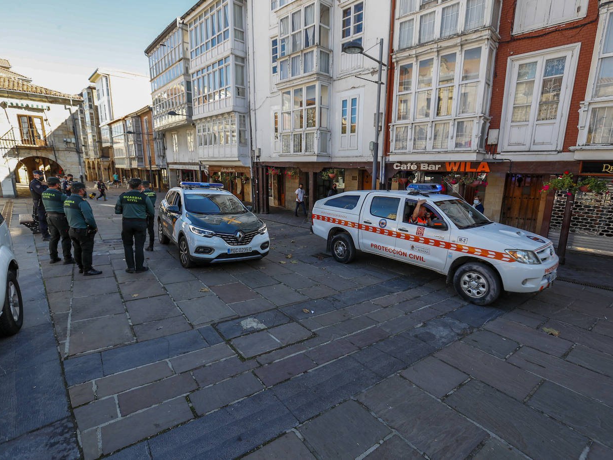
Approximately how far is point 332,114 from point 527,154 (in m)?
8.06

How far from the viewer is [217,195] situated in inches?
333

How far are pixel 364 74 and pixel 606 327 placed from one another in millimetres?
11525

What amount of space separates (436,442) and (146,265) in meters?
7.02

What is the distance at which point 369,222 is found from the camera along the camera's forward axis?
733 cm

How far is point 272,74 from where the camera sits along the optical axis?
16378mm

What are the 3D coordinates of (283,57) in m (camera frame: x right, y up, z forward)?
(-1.10, 8.45, 14.83)

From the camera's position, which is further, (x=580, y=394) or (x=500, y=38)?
(x=500, y=38)

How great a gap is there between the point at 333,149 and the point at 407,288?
366 inches

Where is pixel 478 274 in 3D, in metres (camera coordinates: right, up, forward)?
(3.23, -0.83, 5.56)

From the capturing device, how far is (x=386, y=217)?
22.9ft

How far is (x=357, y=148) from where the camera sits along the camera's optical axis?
1328cm

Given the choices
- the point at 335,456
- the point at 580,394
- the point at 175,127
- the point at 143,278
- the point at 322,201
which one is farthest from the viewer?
the point at 175,127

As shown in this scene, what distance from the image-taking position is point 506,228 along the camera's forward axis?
6.10 meters

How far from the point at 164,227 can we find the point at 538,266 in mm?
9193

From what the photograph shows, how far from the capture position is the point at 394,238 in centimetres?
680

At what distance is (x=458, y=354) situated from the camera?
4.04m

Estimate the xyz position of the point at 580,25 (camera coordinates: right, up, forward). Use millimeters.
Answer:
(7613, 5661, 8129)

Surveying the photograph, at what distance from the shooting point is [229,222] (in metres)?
7.31

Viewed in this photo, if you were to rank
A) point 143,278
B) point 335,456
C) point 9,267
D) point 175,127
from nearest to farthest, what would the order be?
1. point 335,456
2. point 9,267
3. point 143,278
4. point 175,127

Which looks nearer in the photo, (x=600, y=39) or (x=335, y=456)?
(x=335, y=456)

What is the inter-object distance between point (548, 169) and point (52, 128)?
97.4 ft

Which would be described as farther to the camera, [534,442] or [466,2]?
[466,2]
